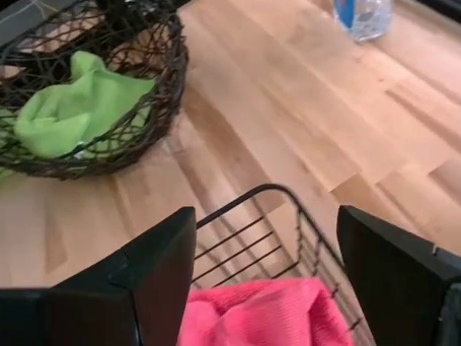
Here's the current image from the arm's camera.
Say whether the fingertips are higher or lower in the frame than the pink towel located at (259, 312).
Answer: Higher
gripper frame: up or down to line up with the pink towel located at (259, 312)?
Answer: Down
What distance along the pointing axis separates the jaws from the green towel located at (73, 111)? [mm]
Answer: About 331 mm
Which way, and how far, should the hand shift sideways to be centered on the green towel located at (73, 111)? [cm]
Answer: 23.3 cm to the left
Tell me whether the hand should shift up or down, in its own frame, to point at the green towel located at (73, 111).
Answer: Down
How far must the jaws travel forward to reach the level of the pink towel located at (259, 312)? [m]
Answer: About 0.101 m
